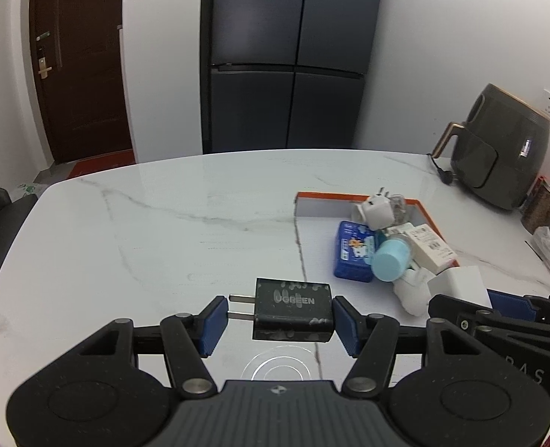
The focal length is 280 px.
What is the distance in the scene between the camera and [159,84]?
1.068 m

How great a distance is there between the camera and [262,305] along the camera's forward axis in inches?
5.49

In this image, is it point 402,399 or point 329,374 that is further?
point 329,374

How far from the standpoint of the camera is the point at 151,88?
1.067 m

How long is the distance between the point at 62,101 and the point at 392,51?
7.620 ft

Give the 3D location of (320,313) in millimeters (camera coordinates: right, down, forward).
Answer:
(23, 46, 137)

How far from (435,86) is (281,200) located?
3.127 feet

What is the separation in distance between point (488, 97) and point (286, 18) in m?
0.949

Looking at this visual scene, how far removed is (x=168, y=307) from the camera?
0.320 meters

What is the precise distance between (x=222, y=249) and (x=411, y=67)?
121.5 centimetres

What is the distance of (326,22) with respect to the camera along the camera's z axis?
3.522 feet

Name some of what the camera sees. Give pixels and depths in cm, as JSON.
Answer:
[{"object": "black charger", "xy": [293, 310], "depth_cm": 13.8}]

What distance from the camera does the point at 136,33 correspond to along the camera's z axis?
877 millimetres

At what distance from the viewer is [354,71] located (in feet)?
4.197

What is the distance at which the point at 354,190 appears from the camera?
0.552m

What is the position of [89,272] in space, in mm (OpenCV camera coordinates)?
(-276, 68, 345)

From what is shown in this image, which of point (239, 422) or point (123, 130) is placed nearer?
point (239, 422)

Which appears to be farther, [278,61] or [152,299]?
[278,61]
